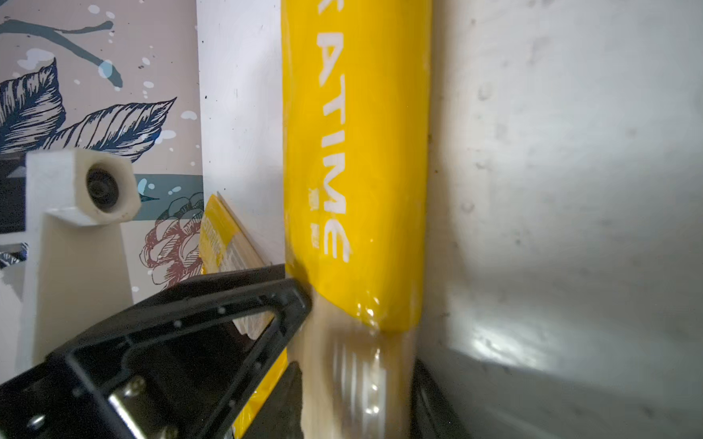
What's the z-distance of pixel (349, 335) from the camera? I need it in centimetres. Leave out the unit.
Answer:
8.8
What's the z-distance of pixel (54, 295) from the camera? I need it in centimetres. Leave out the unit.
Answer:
10.7
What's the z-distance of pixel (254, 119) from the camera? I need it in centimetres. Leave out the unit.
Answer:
23.9
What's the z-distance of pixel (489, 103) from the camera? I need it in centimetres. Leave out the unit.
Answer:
7.0
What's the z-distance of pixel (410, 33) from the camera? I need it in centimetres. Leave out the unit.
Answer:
7.4
